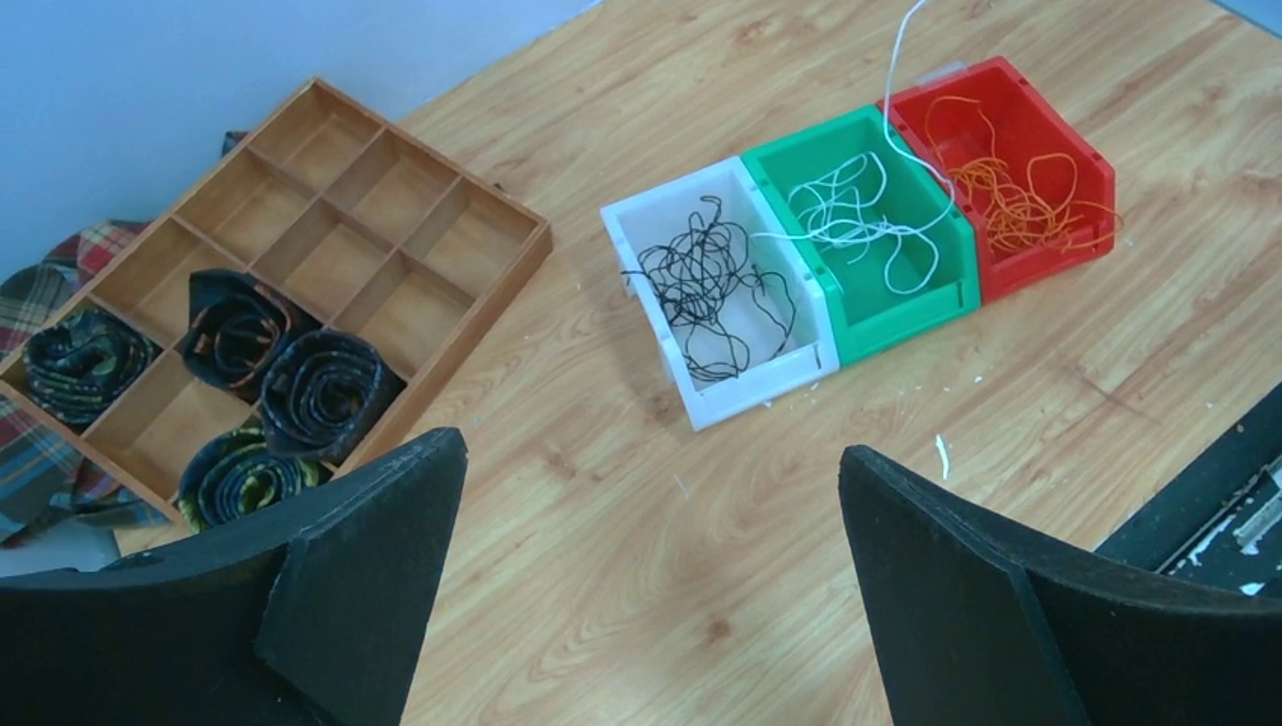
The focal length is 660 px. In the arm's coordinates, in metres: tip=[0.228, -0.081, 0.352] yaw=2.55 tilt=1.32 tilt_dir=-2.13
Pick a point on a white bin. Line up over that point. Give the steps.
White bin: pixel (647, 218)
Where the gripper would land: (709, 608)
Offset right in the image ≈ -0.041 m
Offset up in the image ≈ 0.283 m
Image right, in the arm's axes = (cos(yaw), sin(yaw)) = (cos(2.55), sin(2.55)) = (-0.830, 0.558)
Image up, in the arm's axes = (-sin(yaw), cos(yaw)) = (-0.558, -0.830)
Move = offset right · image right + offset up · image up = -0.041 · (-0.830, 0.558) + 0.283 · (-0.558, -0.830) = (-0.124, -0.258) m
New position = tip + move = (0.228, -0.081) + (-0.124, -0.258) = (0.104, -0.339) m
Length of the move = √((-0.124)² + (-0.258)²) = 0.286 m
Lined up before the move (within 0.02 m)? 0.286 ≥ 0.02, so no
